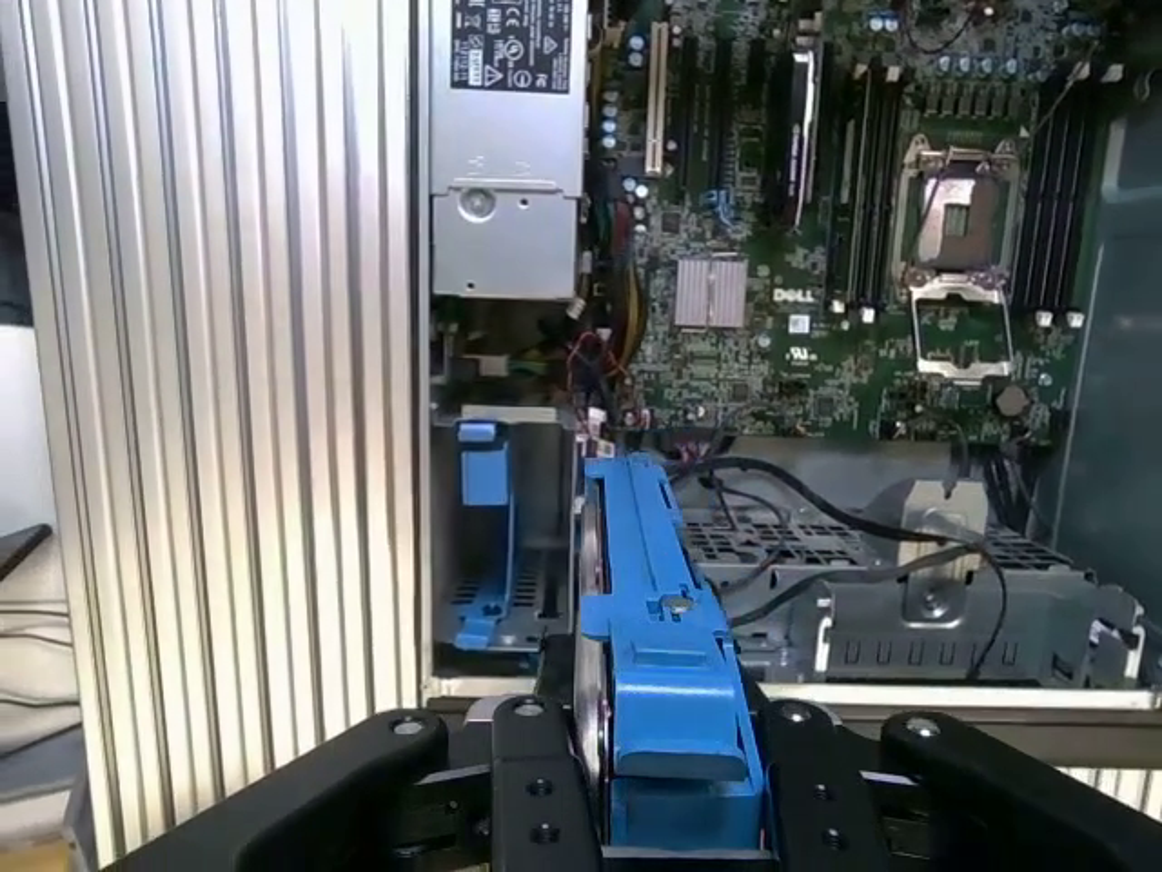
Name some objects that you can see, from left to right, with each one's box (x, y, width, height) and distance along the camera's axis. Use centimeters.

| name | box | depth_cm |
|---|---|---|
| blue plastic drive bracket | [454, 420, 62, 230] | 42.7 |
| blue plastic drive bracket | [581, 456, 183, 394] | 9.1 |
| green computer motherboard | [594, 0, 524, 443] | 46.1 |
| black cable | [683, 456, 326, 225] | 50.0 |
| black cable | [728, 545, 245, 82] | 41.3 |
| black cable | [917, 409, 56, 91] | 51.2 |

